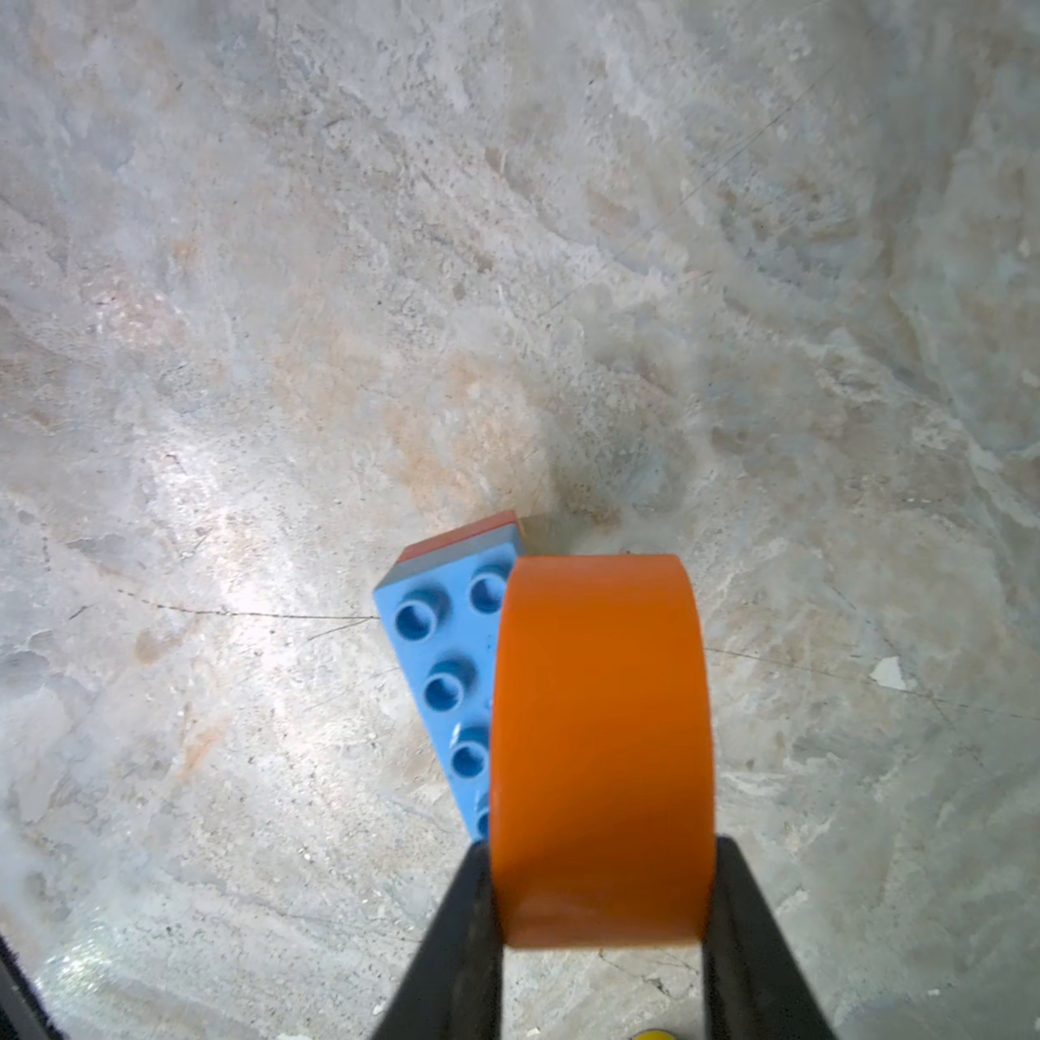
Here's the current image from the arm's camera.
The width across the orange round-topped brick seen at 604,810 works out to 3.0 cm.
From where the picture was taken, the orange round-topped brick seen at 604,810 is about 7.8 cm away.
